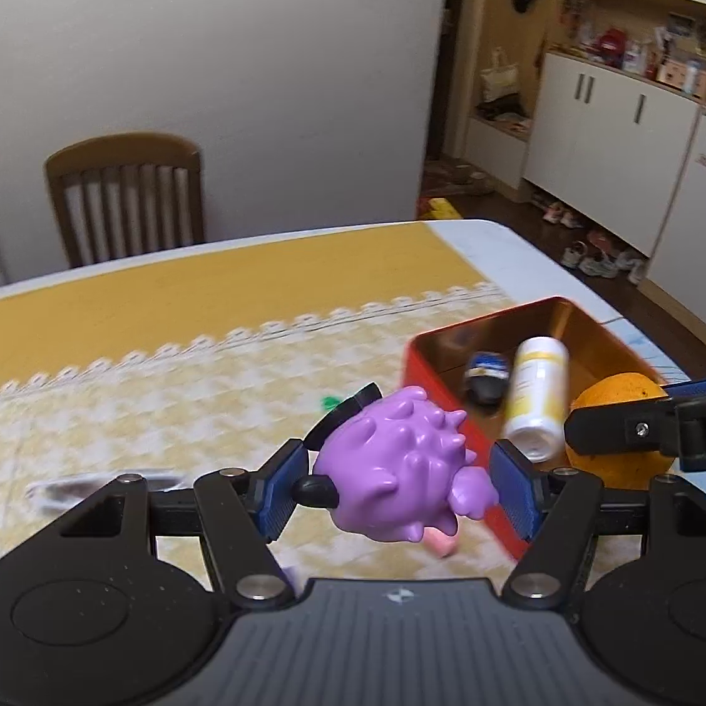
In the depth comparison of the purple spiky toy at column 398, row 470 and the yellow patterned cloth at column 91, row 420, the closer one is the purple spiky toy.
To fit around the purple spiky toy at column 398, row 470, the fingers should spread 3.9 centimeters.
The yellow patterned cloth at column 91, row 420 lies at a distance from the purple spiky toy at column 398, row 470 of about 33.2 centimeters.
